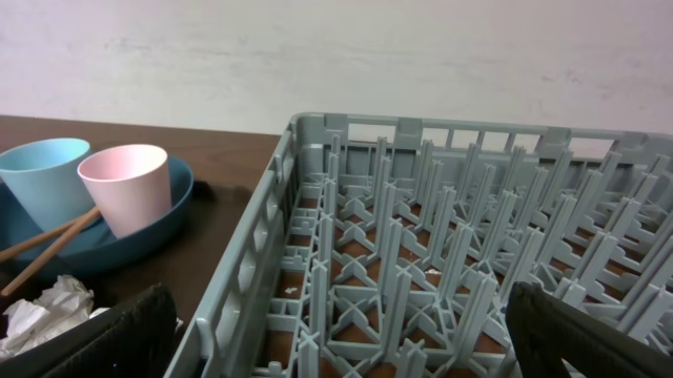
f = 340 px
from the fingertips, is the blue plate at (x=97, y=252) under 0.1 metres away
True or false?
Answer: false
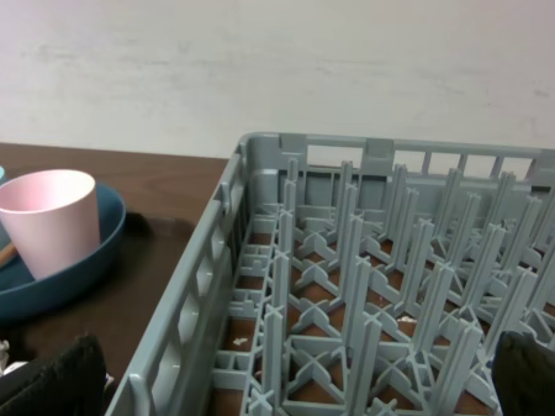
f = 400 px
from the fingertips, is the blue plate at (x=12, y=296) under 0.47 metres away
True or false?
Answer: true
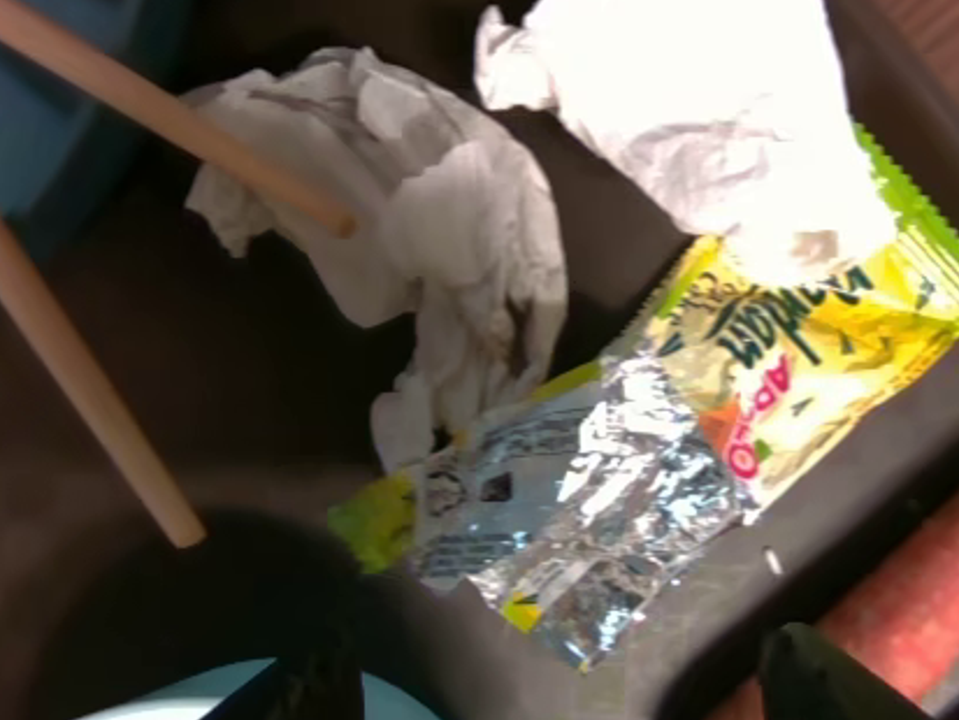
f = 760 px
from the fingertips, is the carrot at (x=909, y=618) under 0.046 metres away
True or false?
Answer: false
